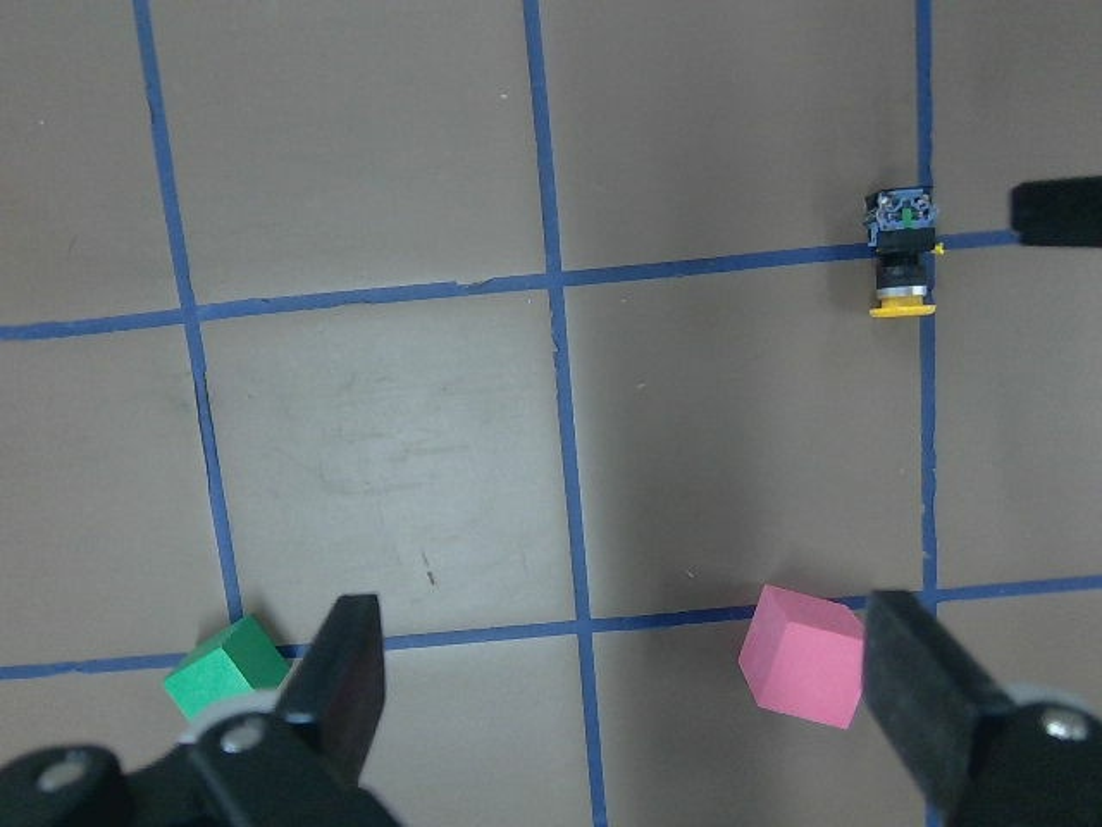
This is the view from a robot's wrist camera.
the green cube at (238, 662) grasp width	4cm
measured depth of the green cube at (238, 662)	52cm
